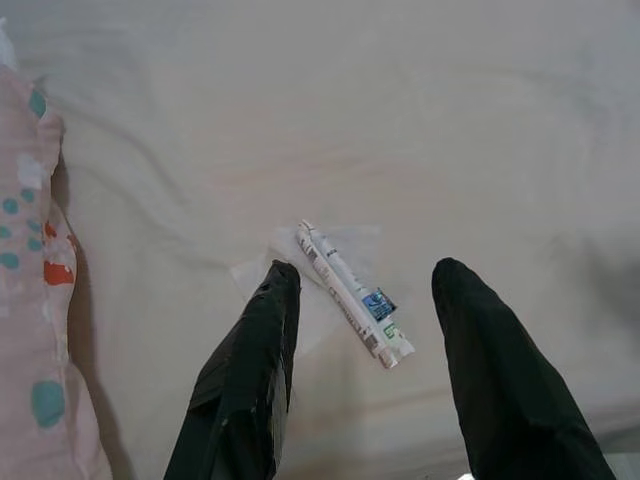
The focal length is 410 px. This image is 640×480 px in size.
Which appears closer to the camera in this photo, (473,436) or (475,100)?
(473,436)

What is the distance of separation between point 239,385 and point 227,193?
378 millimetres

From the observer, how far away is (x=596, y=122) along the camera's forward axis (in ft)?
1.313

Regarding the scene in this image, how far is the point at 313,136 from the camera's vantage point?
1.462 ft

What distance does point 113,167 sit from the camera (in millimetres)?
460

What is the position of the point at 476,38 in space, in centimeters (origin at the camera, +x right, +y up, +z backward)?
(18.0, 23.6, -48.0)

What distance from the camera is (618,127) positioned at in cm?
39.4

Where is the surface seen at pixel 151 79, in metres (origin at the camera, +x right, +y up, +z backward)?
(-0.219, 0.205, -0.524)

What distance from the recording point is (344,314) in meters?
0.346

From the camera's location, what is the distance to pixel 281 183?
42.0 centimetres

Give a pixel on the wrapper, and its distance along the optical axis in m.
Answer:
(350, 294), 0.352 m

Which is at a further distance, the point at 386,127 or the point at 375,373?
the point at 386,127

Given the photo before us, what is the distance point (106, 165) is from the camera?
462mm

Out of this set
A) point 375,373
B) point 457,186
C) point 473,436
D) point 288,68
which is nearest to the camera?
point 473,436

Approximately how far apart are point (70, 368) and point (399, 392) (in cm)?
24.6

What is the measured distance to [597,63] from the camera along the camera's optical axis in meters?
0.434

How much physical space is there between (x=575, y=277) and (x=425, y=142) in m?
0.186

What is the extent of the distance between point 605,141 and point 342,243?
269mm
